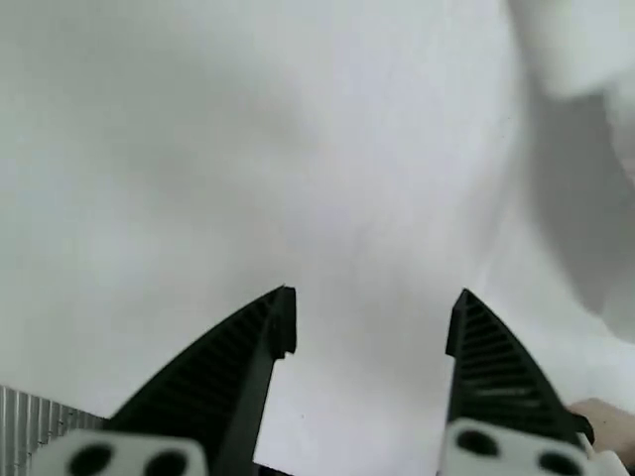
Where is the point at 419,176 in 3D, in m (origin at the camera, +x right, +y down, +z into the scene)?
(0.044, -0.027, 0.194)

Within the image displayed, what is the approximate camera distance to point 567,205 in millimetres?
188

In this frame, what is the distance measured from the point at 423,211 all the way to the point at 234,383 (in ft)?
0.42

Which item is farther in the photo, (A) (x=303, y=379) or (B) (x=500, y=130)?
(A) (x=303, y=379)

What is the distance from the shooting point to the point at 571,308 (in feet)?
0.66

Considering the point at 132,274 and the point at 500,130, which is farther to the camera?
the point at 132,274

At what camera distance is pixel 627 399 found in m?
0.21

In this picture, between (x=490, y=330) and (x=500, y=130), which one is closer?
(x=490, y=330)

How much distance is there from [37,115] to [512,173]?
0.22 metres

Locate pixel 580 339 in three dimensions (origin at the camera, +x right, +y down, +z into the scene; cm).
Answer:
(11.9, 4.6, 20.4)

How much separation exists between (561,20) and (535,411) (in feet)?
0.50

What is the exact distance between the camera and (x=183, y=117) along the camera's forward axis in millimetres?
203

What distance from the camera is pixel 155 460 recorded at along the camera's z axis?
0.234 feet

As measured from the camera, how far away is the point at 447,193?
19.4 cm

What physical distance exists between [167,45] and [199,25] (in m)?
0.02

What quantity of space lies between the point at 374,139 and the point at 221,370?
0.13 metres

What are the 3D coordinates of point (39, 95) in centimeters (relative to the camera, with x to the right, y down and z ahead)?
(-13.0, -6.7, 21.1)

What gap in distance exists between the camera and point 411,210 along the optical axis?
0.20 metres

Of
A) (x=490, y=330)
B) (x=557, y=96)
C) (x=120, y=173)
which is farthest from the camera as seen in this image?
(x=120, y=173)

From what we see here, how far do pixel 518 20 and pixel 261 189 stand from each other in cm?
12.4

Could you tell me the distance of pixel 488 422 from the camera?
80mm

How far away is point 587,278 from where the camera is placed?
19.5 centimetres

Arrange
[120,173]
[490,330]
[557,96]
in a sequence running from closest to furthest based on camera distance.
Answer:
[490,330] < [557,96] < [120,173]
